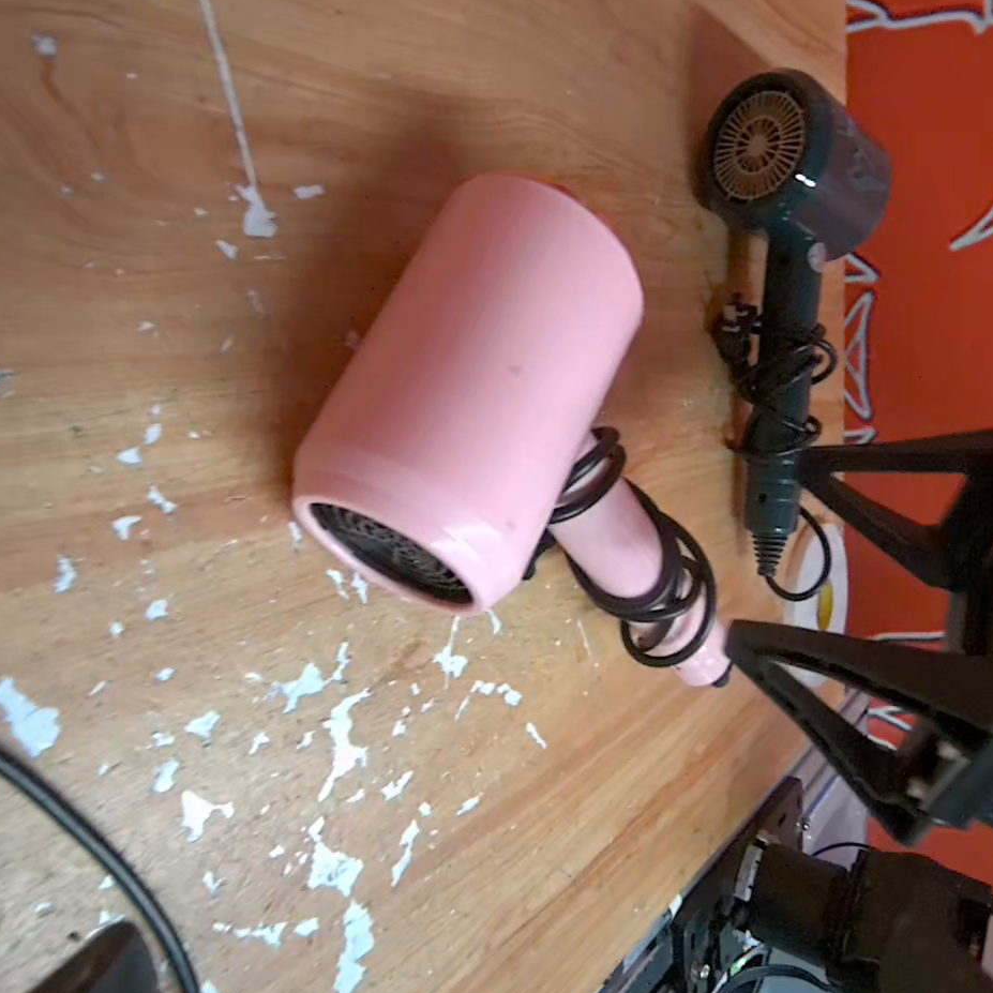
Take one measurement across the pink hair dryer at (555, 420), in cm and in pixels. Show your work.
Physical size ≈ 11.6 cm
Opposite edges: (502, 597), (612, 232)
Size in pixels = √((612 - 502)² + (597 - 232)²) = 381 px
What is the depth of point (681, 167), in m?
0.359
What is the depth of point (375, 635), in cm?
23.9
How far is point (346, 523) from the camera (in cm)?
20.8
